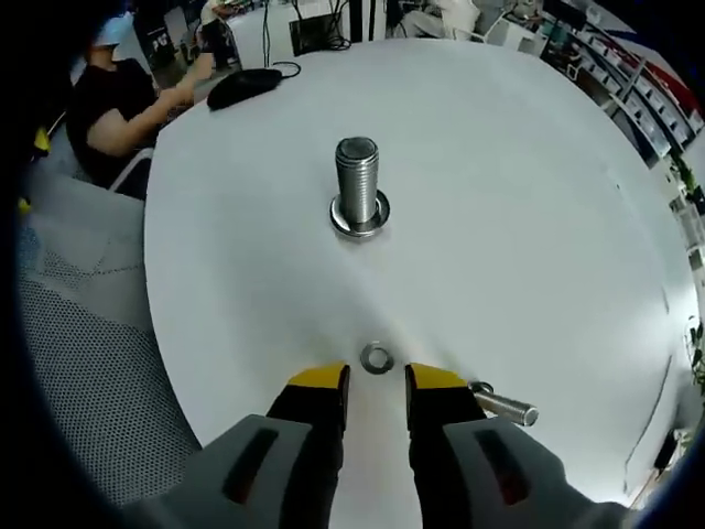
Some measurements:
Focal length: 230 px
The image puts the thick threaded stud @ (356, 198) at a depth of 0.114 meters.
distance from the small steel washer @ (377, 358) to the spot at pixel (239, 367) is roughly 0.088 meters
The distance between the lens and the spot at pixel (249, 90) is 0.214 meters.
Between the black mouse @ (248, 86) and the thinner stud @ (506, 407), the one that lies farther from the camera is the black mouse.
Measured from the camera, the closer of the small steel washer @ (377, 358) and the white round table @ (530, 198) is the small steel washer.
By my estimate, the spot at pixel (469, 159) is 0.176 meters from the camera.
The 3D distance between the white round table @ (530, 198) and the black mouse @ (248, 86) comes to 0.350 meters.
